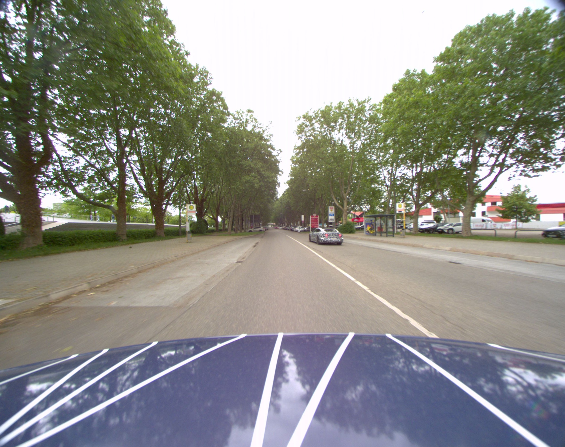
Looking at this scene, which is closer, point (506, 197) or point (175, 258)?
point (175, 258)

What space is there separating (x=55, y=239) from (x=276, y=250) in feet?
46.8

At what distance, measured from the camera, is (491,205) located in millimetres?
53628

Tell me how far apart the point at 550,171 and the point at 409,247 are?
12986mm

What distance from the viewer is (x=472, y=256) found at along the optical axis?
10099 mm

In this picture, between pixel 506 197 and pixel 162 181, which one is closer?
pixel 162 181

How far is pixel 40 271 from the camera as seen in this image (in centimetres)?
739

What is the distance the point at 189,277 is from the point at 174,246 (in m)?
10.1

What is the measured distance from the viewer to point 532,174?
20588 millimetres

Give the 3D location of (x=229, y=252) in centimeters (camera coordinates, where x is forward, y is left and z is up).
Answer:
(1397, 356, -194)

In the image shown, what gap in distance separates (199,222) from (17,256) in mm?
28600

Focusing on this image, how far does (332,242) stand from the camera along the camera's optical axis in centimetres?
1539

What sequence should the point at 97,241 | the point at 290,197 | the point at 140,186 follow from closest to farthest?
the point at 97,241, the point at 140,186, the point at 290,197

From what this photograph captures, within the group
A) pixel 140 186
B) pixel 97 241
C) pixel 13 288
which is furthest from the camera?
pixel 140 186

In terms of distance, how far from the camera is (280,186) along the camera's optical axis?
41.0m

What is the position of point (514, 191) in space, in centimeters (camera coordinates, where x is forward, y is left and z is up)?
(3434, -3758, 518)

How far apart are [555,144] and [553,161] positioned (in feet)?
6.99

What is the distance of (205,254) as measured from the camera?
13.0 metres

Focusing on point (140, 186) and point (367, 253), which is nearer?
point (367, 253)

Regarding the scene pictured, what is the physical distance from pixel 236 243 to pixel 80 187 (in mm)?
16844

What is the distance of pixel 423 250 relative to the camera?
12.8m

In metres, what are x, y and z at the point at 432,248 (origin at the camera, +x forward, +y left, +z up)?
(13.54, -9.63, -1.60)

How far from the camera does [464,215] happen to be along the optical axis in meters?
20.6
